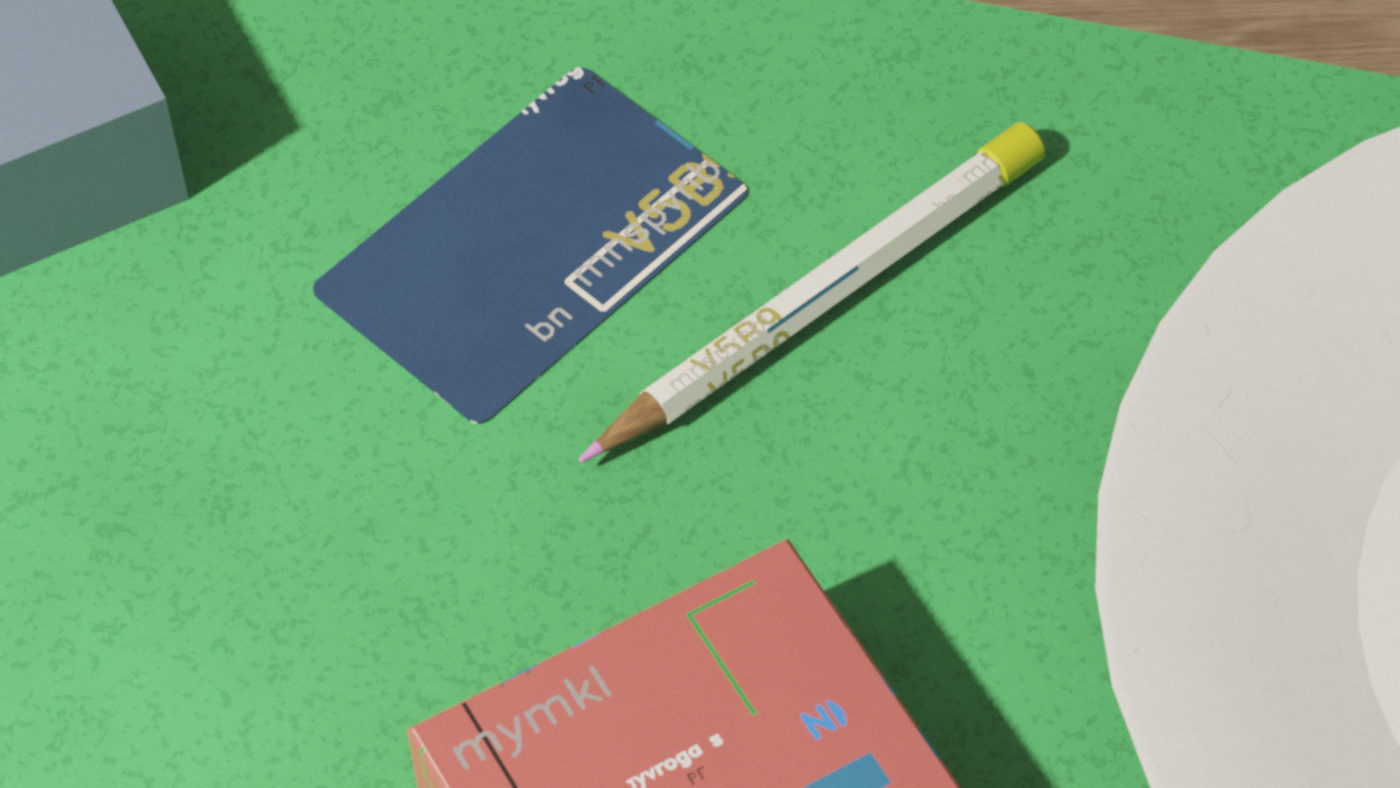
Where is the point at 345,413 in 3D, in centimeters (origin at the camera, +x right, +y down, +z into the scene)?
(-7.6, 0.4, 78.4)

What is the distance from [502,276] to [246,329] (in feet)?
0.19

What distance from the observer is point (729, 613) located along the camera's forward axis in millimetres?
721

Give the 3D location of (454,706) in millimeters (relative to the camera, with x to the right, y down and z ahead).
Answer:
(-48, 61, 711)

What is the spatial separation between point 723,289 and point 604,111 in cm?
5.6

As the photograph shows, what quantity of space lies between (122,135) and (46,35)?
1.17 inches

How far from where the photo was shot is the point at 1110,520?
2.429ft

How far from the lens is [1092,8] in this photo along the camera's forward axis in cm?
201.4

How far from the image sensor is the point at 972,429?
77.8 centimetres

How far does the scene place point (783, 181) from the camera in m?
0.82

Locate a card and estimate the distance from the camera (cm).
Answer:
[529, 244], 80.7 cm

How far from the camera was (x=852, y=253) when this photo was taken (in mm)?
793

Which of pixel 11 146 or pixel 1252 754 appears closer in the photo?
pixel 1252 754

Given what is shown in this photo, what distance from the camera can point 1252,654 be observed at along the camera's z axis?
2.404ft

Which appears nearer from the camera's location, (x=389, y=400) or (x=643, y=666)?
(x=643, y=666)

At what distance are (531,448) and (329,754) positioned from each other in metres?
0.08

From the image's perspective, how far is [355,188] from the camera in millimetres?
817

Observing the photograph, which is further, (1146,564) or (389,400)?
(389,400)
